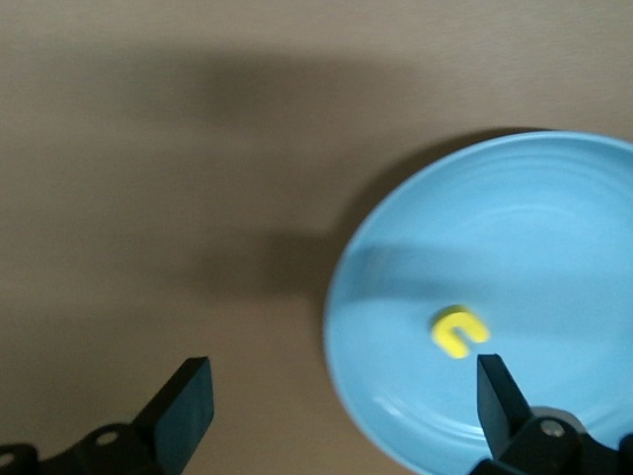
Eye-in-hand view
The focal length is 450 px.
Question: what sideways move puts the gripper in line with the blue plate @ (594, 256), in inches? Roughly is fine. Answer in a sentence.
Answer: I need to move sideways to line up with the blue plate @ (594, 256), and the move is 5 inches to the right.

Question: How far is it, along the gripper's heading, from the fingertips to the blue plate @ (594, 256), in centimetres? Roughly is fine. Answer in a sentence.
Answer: In the pointing direction, the distance still to close between the jaws and the blue plate @ (594, 256) is 6 centimetres.

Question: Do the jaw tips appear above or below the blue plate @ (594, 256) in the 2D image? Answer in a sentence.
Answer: The jaw tips appear below the blue plate @ (594, 256) in the 2D image.

